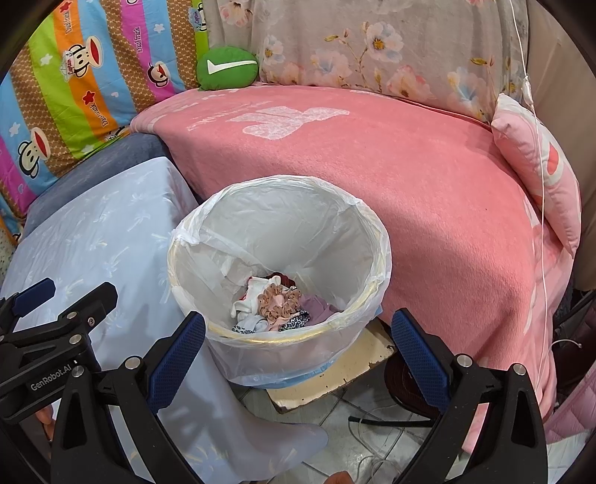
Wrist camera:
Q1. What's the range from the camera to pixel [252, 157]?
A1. 378 mm

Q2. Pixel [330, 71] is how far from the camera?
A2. 768 mm

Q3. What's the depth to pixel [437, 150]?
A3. 357 mm

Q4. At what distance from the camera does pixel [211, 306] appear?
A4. 299 mm

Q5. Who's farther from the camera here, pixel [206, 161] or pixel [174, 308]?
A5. Pixel [206, 161]

